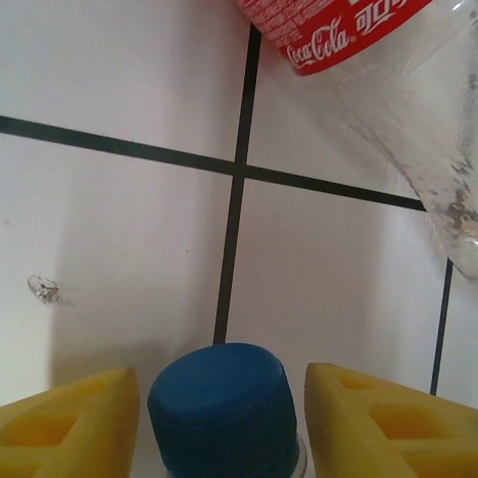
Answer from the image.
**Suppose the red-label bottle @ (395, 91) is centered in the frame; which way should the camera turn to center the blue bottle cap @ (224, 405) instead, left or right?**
Left

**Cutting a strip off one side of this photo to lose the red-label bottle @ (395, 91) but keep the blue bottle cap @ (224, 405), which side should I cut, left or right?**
Right

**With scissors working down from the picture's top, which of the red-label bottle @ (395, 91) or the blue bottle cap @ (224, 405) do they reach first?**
The red-label bottle

